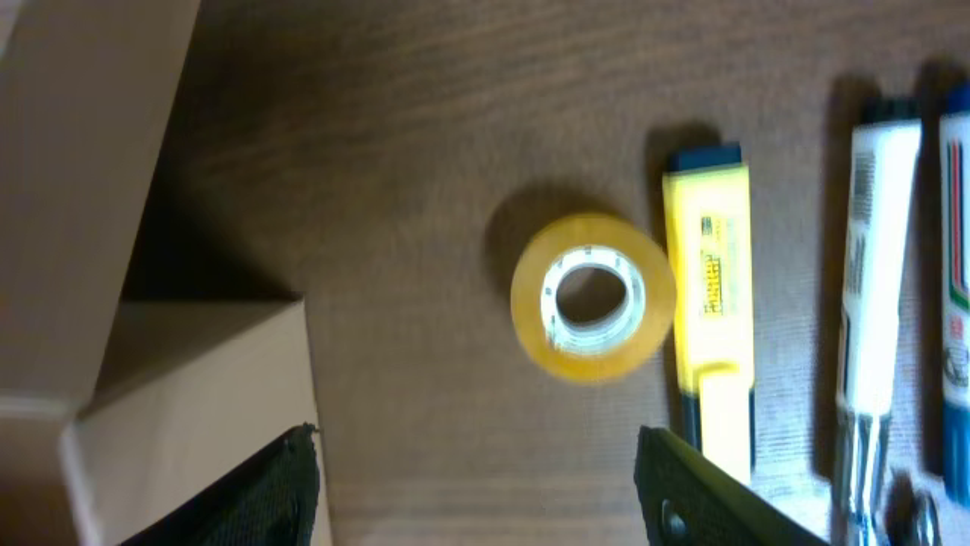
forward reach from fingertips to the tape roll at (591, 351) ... 0.071 metres
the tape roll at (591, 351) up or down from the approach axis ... down
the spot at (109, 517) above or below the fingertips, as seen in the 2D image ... below
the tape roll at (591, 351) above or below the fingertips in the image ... above
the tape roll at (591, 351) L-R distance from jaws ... right 0.038 metres
